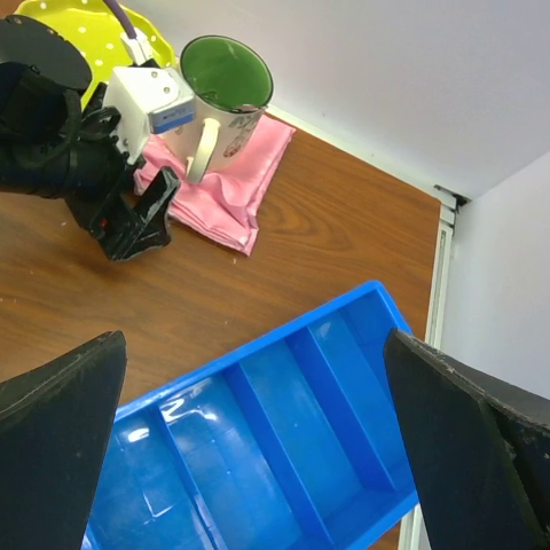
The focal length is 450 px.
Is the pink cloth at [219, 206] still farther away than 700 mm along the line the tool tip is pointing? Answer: No.
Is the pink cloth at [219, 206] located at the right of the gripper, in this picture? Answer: No.
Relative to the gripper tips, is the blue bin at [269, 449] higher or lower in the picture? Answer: Lower.
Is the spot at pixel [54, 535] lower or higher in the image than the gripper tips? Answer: Lower.
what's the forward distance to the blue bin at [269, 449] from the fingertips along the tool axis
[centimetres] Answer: 7.1 cm.
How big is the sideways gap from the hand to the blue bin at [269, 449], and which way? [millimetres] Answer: Right: 13 mm.
